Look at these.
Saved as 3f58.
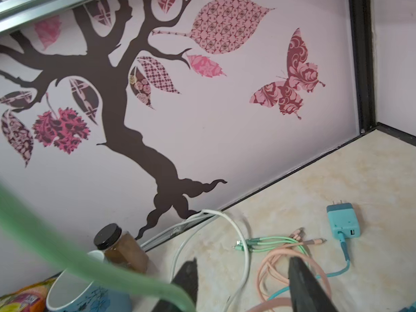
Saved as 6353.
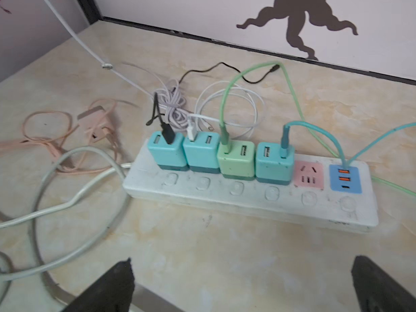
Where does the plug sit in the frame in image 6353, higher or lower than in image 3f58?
Higher.
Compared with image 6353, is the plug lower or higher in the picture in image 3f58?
Lower.
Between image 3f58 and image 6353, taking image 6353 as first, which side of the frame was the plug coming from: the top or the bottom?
The top.
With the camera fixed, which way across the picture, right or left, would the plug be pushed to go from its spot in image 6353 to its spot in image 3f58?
Right.
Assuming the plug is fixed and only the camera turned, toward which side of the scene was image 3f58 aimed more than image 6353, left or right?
Left.
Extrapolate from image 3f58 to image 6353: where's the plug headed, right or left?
Left.
